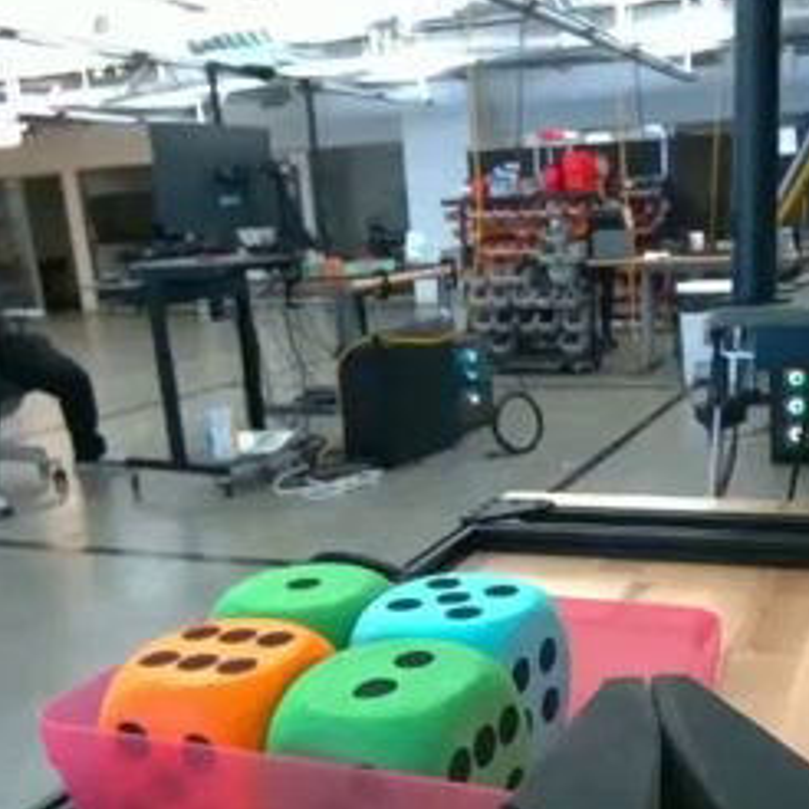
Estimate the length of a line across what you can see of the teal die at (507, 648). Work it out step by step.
Real size: about 9.5 cm
Edge pixels: (394, 587), (571, 683)
Size in the image = sqrt((571 - 394)^2 + (683 - 587)^2) = 201 px
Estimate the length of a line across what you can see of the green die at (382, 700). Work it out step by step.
Real size: about 9.1 cm
Edge pixels: (293, 687), (523, 722)
Size in the image = sqrt((523 - 293)^2 + (722 - 687)^2) = 233 px
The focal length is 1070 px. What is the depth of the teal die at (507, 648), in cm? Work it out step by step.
Distance = focal length * real size / size in the image = 1070 * 9.5 / 201 = 50.6 cm
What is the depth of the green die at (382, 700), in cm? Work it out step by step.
Distance = focal length * real size / size in the image = 1070 * 9.1 / 233 = 41.8 cm
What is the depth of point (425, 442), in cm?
495.1
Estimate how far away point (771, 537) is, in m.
0.780
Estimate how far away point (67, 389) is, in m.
4.443
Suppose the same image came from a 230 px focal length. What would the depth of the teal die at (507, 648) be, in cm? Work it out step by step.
Distance = focal length * real size / size in the image = 230 * 9.5 / 201 = 10.9 cm
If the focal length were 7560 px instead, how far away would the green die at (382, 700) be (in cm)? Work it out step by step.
Distance = focal length * real size / size in the image = 7560 * 9.1 / 233 = 295.3 cm
